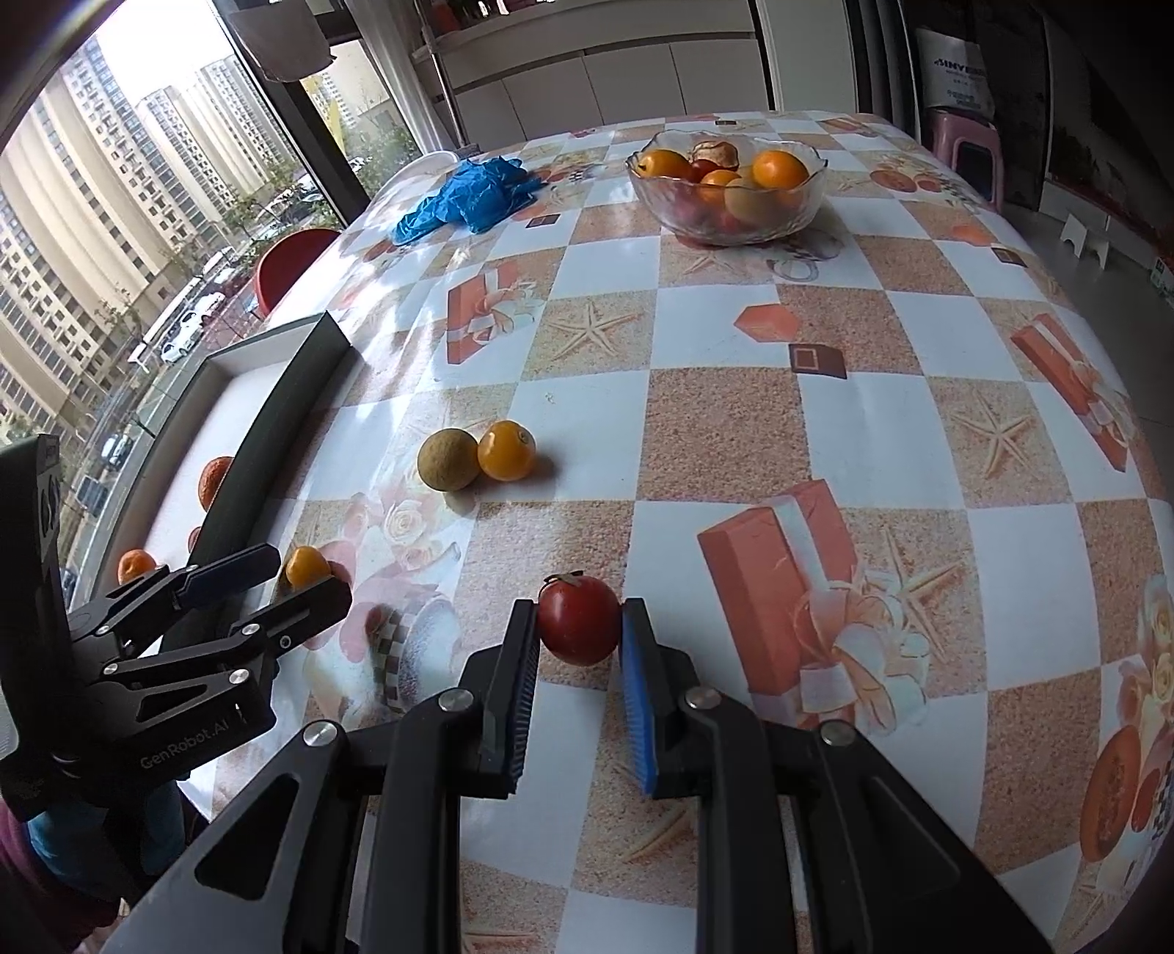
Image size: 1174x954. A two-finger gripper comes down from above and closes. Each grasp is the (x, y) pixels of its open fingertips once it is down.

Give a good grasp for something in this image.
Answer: [[407, 495], [569, 439]]

